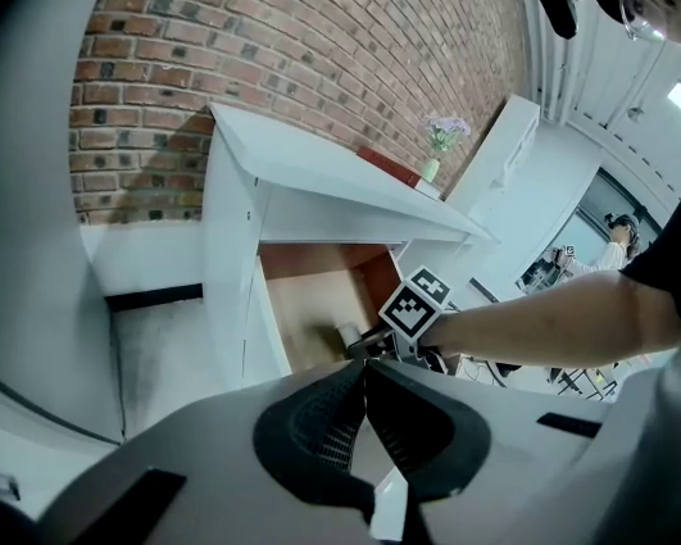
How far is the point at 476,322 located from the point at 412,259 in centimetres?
80.4

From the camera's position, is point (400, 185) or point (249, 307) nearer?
point (249, 307)

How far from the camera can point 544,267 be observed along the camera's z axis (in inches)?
78.02

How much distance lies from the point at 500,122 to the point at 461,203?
0.857m

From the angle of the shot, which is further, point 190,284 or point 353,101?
point 190,284

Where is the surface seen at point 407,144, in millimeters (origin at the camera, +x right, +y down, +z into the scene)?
(373, -753, 957)

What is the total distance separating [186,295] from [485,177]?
221.9 centimetres

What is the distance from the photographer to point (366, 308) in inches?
17.99

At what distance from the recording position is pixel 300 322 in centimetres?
33.6

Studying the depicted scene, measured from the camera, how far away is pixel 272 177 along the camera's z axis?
98 mm

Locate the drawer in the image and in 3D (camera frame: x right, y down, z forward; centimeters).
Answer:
(313, 299), at (-5.2, 5.2, 37.5)

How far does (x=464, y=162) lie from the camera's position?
1448 mm

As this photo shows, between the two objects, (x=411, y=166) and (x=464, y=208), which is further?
(x=464, y=208)

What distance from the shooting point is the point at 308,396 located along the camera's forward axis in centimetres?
7.0

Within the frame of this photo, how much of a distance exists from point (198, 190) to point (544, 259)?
3.768 meters

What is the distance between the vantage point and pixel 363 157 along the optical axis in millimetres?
564

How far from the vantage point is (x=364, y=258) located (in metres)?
0.434

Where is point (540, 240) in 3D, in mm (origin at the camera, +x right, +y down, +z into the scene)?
(2732, -432, 1835)
